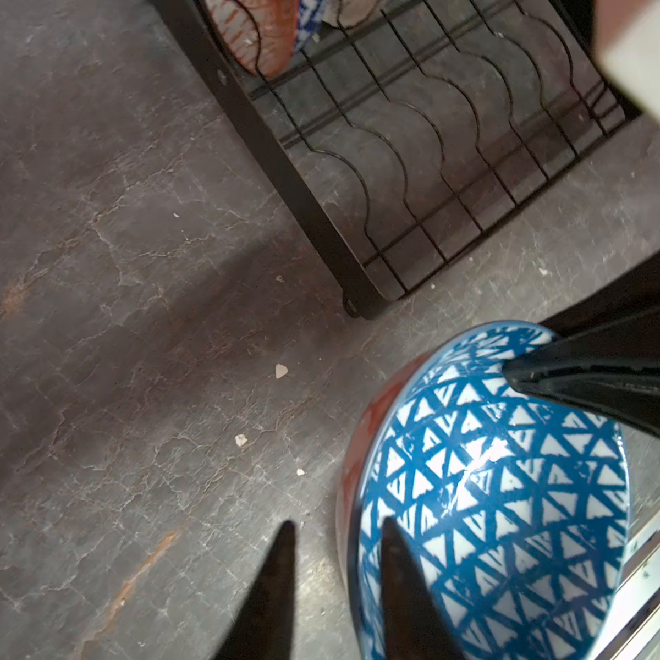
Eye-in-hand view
Seen from the camera, the dish rack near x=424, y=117 lies at a depth of 294 millimetres.
Seen from the camera, the blue triangle-patterned bowl near x=494, y=471 lies at a depth of 166 millimetres.
To line up with the dish rack, the gripper must shift right.
Horizontally, the blue triangle-patterned bowl near x=494, y=471 is offset from the gripper to the right.
To bring the jaws onto the dish rack vertically in the wrist view, the gripper should travel 95 millimetres up.
